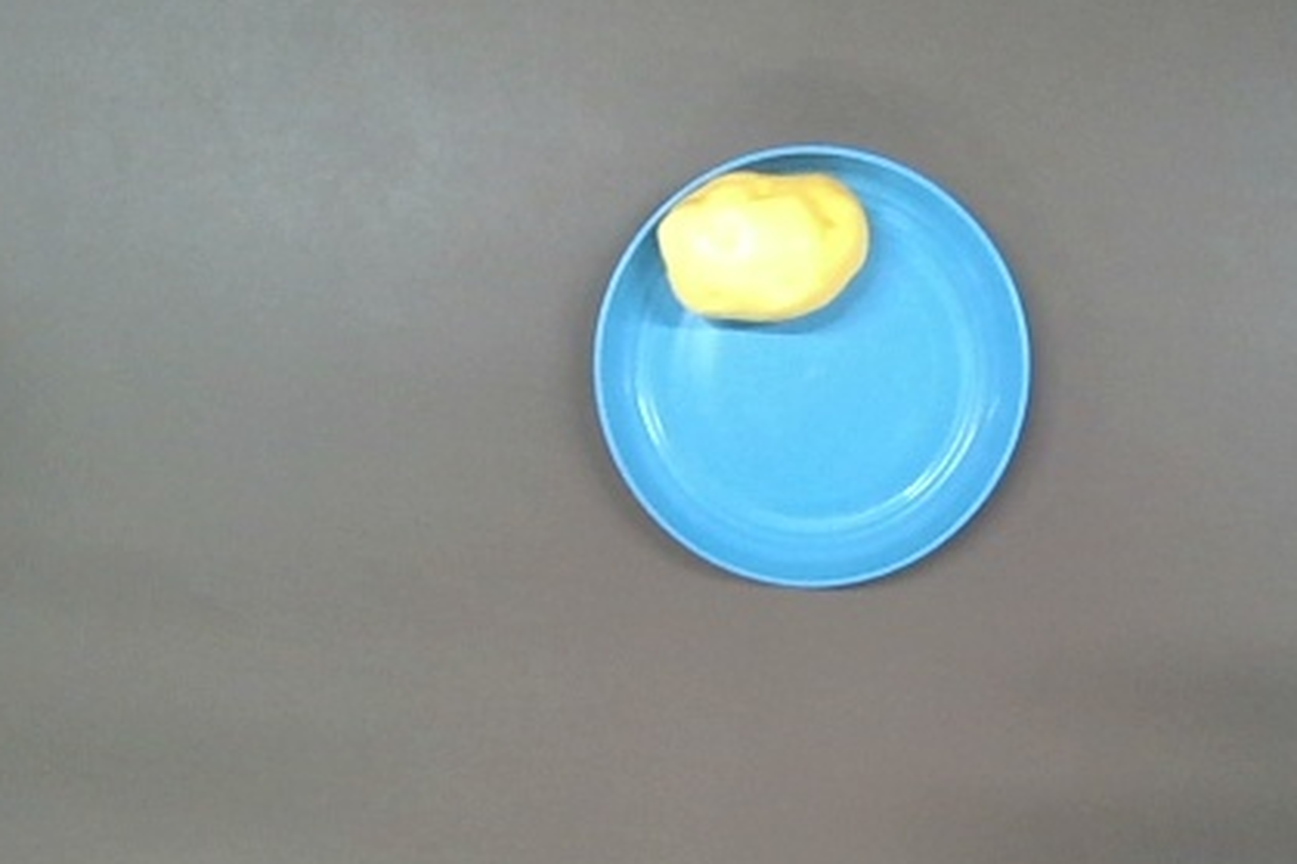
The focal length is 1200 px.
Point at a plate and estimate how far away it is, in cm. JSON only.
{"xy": [843, 422], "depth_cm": 56.5}
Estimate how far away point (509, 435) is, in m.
0.579
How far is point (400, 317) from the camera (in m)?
0.571
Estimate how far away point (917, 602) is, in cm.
58.7
